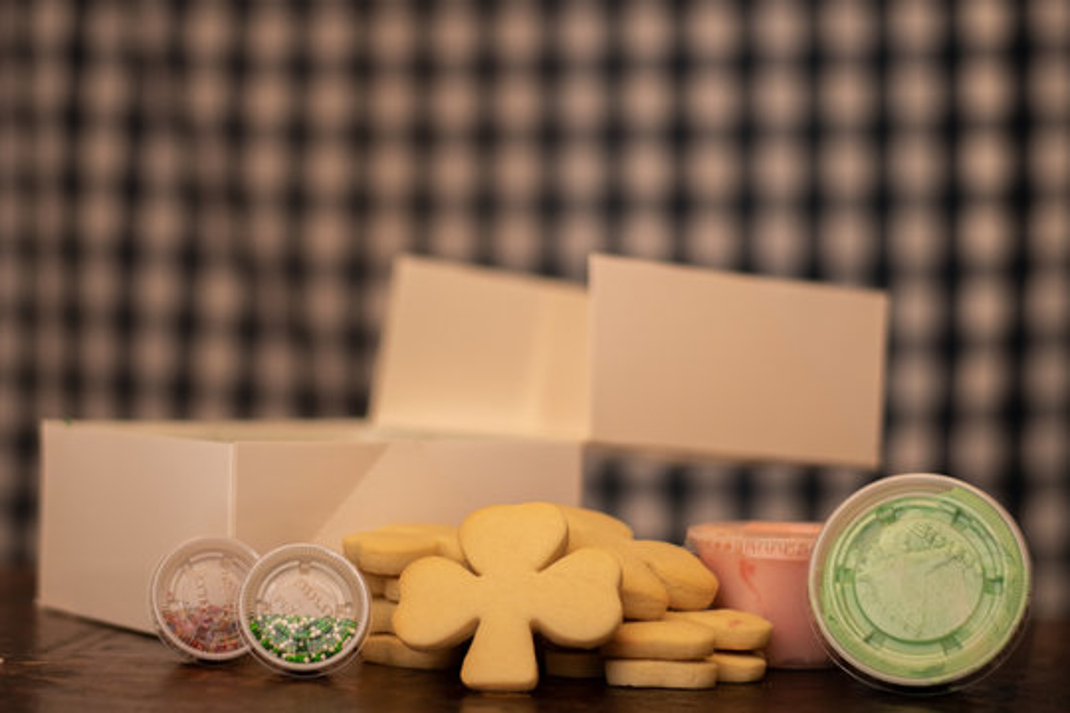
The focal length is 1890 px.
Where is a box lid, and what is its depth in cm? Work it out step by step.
Pixel: (637, 359)
Endpoints: (383, 343), (882, 375)
Size in pixels = sqrt((882 - 383)^2 + (375 - 343)^2) = 500 px
Actual size: about 21.7 cm
Depth = focal length * actual size / size in pixels = 1890 * 21.7 / 500 = 82.0 cm
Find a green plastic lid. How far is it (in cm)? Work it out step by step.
Pixel: (920, 583)
Endpoints: (811, 599), (1029, 567)
Size in pixels = sqrt((1029 - 811)^2 + (599 - 567)^2) = 220 px
Actual size: about 7.4 cm
Depth = focal length * actual size / size in pixels = 1890 * 7.4 / 220 = 63.6 cm
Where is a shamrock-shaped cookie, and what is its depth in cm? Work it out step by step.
Pixel: (510, 595)
Endpoints: (395, 620), (619, 571)
Size in pixels = sqrt((619 - 395)^2 + (620 - 571)^2) = 229 px
Actual size: about 7.6 cm
Depth = focal length * actual size / size in pixels = 1890 * 7.6 / 229 = 62.7 cm
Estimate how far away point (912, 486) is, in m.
0.649
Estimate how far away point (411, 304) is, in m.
0.934
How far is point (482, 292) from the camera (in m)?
0.926
